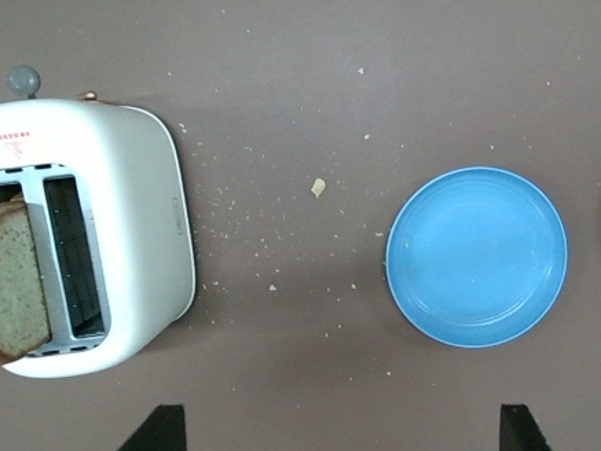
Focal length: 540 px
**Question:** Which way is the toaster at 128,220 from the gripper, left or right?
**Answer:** Looks like left.

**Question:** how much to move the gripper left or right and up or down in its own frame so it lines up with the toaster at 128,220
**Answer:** The gripper should go 19.1cm left and 3.3cm up.

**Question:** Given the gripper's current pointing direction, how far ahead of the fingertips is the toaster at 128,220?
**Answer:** 26.7cm forward.

